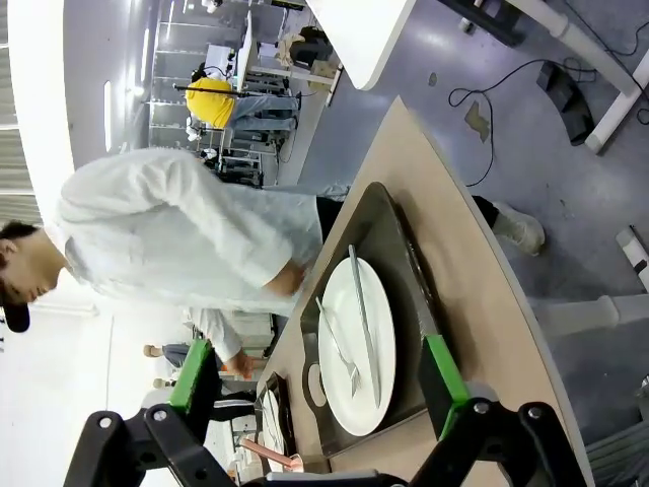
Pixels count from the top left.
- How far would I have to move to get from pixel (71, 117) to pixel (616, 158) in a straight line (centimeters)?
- Pixel (71, 117) and pixel (616, 158) are 394.5 centimeters apart.
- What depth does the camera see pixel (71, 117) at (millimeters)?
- The range from the camera to pixel (71, 117) is 2748 millimeters.
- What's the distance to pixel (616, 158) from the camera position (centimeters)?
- The estimated depth of pixel (616, 158) from the camera is 84.0 centimeters.
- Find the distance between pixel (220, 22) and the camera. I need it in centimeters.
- The distance between the lens and pixel (220, 22) is 489.0 centimeters.
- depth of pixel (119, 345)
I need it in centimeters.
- Pixel (119, 345) appears at a camera distance of 493.0 centimeters.
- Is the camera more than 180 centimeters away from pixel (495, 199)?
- No.
